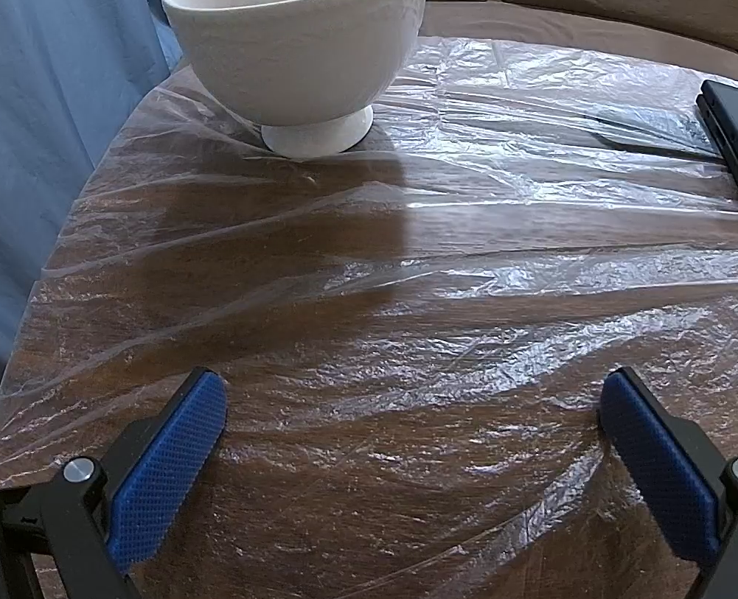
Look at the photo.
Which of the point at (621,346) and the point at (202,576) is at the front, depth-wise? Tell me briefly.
The point at (202,576) is closer to the camera.
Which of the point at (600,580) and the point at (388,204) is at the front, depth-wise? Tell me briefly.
The point at (600,580) is closer to the camera.
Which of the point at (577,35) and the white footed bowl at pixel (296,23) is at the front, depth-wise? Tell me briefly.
The white footed bowl at pixel (296,23) is closer to the camera.
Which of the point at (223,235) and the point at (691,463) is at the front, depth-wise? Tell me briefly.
The point at (691,463) is closer to the camera.
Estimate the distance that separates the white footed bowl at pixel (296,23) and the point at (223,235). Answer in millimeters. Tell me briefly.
About 71 mm apart.
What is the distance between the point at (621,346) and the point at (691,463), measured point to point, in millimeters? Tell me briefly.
approx 52 mm
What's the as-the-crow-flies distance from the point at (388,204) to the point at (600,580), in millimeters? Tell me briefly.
About 125 mm.
